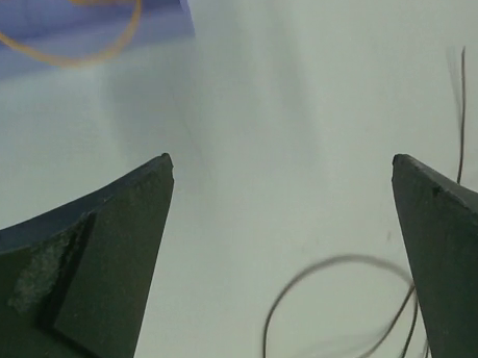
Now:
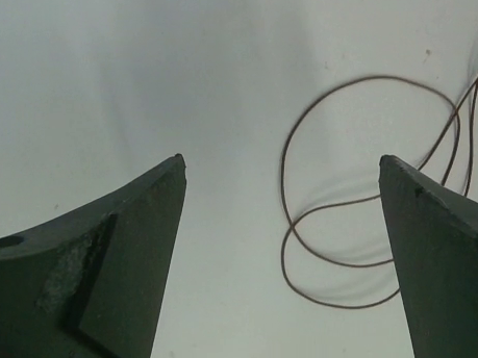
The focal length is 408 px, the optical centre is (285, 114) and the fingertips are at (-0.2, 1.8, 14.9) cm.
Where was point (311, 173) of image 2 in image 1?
[290, 343]
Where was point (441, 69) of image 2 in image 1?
[400, 249]
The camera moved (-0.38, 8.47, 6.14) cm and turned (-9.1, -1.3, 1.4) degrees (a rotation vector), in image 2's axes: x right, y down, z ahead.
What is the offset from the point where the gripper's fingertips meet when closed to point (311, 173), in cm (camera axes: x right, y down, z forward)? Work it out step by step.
In image 1: (290, 343)
Lens distortion: small
Without the rotation = (290, 343) rotated by (9.1, 1.3, -1.4) degrees = (303, 264)
Shift in y = 264 - 173 = 91 px
Pixels from centre = 264 - 114 = 150 px
Depth = (focal length * move down - pixels from centre * move ahead) / shift = (408 * 8.47 - 150 * 6.14) / 91 = (3455.76 - 921) / 91 = 2534.76 / 91 = 27.9 cm
Right of the camera = (x - centre x) * depth / focal length = (311 - 285) * 27.9 / 408 = 1.8 cm
Down from the camera = (y - centre y) * depth / focal length = (173 - 114) * 27.9 / 408 = 4.0 cm
Offset = (right, down, depth) - fingertips = (1.8, 4.0, 27.9) - (-0.2, 1.8, 14.9) = (2.0, 2.2, 13.0) cm
If I closed now, would that point be between the fingertips? no
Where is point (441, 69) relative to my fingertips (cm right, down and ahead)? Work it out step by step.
In image 1: (400, 249)
Lens distortion: small
Without the rotation = (400, 249) rotated by (9.1, 1.3, -1.4) degrees = (408, 178)
Shift in y = 178 - 69 = 109 px
Pixels from centre = 178 - 114 = 64 px
Depth = (focal length * move down - pixels from centre * move ahead) / shift = (408 * 8.47 - 64 * 6.14) / 109 = (3455.76 - 392.96) / 109 = 3062.8 / 109 = 28.1 cm
Right of the camera = (x - centre x) * depth / focal length = (441 - 285) * 28.1 / 408 = 10.7 cm
Down from the camera = (y - centre y) * depth / focal length = (69 - 114) * 28.1 / 408 = -3.1 cm
Offset = (right, down, depth) - fingertips = (10.7, -3.1, 28.1) - (-0.2, 1.8, 14.9) = (10.9, -4.9, 13.2) cm
If I closed now, would that point be between the fingertips? no
